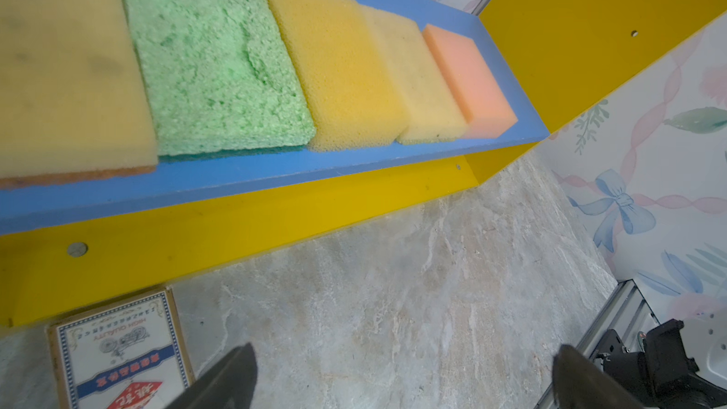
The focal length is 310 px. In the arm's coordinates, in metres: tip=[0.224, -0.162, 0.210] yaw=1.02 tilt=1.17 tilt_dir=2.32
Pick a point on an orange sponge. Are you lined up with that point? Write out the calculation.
Orange sponge: at (464, 68)
Going straight down, the gripper lands at: (257, 400)
Gap right in the image: about 0.087 m
Gap up in the image: about 0.234 m
Image right, in the arm's axes = (cos(yaw), sin(yaw)) = (cos(1.02), sin(1.02)) = (0.523, 0.852)
Image up, in the arm's axes = (-sin(yaw), cos(yaw)) = (-0.852, 0.523)
Move = gap right * image right + gap up * image up = 0.087 * (0.523, 0.852) + 0.234 * (-0.852, 0.523) = (-0.154, 0.197) m
Goal = tip + move = (0.224, -0.162) + (-0.154, 0.197) = (0.070, 0.035) m
Distance to move = sqrt((-0.154)^2 + 0.197^2) = 0.250 m
Lined up (within 0.02 m)? 0.250 >= 0.02, so no
